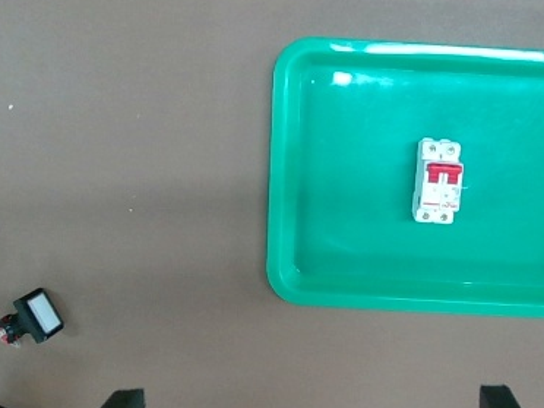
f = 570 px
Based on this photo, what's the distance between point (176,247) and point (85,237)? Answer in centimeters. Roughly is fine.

About 10 cm.

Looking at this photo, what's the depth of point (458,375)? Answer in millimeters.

About 589 mm.

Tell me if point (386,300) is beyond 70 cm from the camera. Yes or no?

No.

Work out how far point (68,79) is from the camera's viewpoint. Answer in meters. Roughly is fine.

About 0.60 m.

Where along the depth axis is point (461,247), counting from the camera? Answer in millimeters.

About 568 mm.

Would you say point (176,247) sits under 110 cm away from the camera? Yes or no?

Yes.

